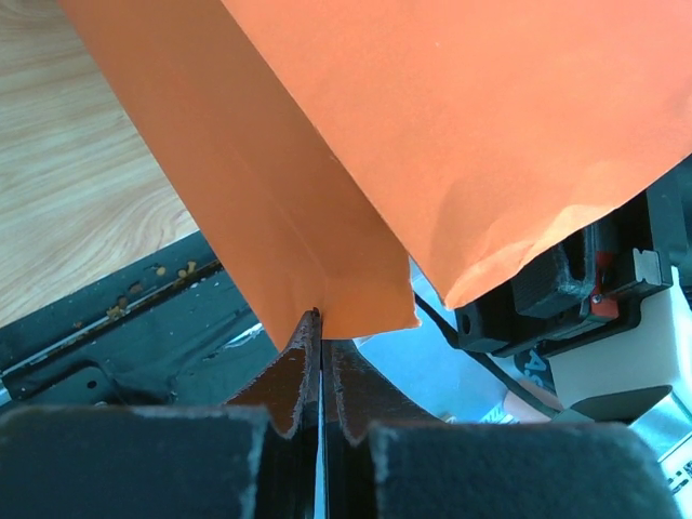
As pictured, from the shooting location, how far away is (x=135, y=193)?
30.0 cm

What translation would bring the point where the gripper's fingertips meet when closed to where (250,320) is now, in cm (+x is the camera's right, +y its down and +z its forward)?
(-7.3, 3.3, 24.1)

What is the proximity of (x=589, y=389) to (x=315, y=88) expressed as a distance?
0.457ft

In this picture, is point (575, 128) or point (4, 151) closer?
point (575, 128)

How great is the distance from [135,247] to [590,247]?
0.276 meters

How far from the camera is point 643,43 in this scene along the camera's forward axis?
0.112 meters

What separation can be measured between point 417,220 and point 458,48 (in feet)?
0.132

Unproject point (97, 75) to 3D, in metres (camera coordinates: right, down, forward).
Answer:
(-0.144, -0.107, 0.265)

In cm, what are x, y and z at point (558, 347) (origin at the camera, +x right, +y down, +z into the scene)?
(7.7, 3.2, 17.1)

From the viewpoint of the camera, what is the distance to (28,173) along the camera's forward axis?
10.16 inches

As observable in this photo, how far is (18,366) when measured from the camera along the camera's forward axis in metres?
0.305

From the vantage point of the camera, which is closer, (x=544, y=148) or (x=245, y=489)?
(x=245, y=489)

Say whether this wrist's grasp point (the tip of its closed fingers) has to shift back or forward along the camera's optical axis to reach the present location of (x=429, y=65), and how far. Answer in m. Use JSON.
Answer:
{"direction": "back", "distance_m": 0.046}

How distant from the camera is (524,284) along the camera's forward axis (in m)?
0.137

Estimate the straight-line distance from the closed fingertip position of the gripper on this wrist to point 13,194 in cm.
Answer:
21.9

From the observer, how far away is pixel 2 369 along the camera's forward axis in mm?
299

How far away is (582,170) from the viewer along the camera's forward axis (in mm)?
102

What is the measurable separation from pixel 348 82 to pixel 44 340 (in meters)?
0.311

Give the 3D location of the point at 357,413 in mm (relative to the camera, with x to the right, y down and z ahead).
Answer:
(2, 24, 72)

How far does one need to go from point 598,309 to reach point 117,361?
310 millimetres

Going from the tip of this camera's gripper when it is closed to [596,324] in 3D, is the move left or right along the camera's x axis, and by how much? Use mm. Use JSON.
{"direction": "right", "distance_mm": 86}

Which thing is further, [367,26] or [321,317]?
[321,317]

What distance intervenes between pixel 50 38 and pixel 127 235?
0.121 metres

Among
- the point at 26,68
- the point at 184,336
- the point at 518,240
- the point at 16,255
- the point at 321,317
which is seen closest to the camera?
the point at 518,240

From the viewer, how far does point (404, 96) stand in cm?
10.2

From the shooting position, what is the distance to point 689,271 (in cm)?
15.2

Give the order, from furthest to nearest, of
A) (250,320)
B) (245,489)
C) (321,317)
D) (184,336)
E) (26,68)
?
(250,320), (184,336), (26,68), (321,317), (245,489)
